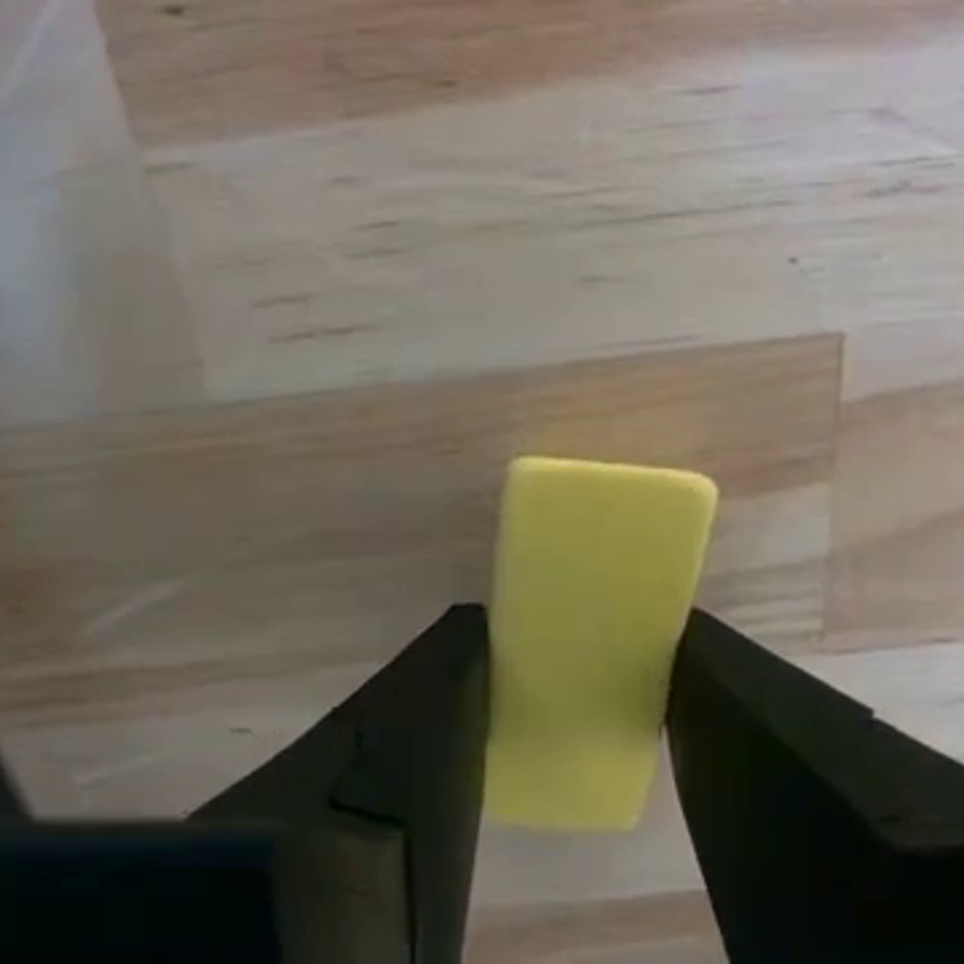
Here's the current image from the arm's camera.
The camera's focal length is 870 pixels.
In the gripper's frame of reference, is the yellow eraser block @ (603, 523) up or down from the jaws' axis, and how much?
It's 2.2 cm up.
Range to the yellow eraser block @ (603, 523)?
Roughly 9.0 cm from the viewpoint.
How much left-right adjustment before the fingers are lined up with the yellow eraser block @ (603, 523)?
From here, 0.1 cm to the right.
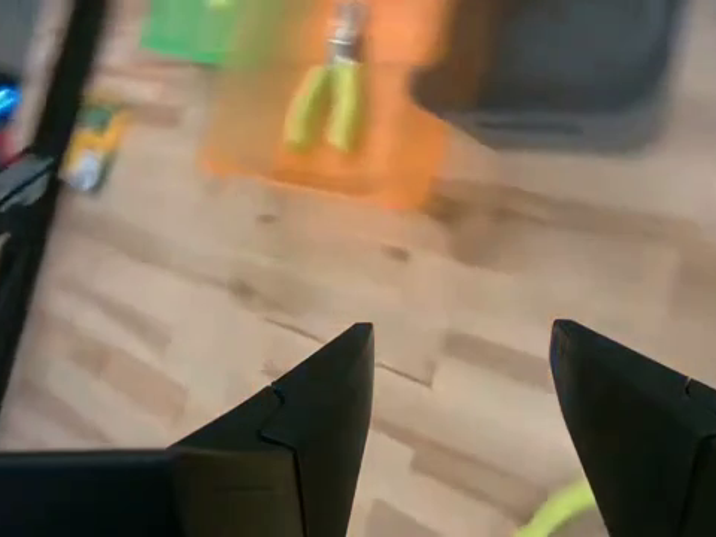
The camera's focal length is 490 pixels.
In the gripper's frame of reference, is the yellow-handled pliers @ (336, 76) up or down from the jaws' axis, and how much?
It's 6.1 cm up.
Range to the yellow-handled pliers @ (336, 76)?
Roughly 39.2 cm from the viewpoint.
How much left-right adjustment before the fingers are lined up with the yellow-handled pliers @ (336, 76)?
From here, 8.4 cm to the left.
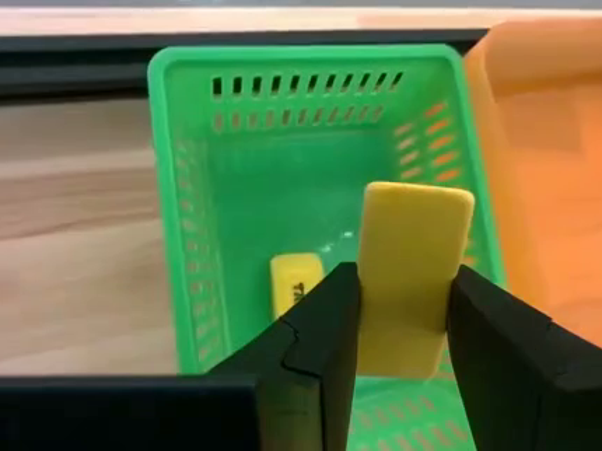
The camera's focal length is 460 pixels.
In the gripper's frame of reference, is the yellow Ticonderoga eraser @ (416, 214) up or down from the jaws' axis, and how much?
It's 2.2 cm up.
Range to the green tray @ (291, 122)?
Roughly 19.9 cm from the viewpoint.
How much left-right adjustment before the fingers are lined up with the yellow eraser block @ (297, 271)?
From here, 3.7 cm to the left.
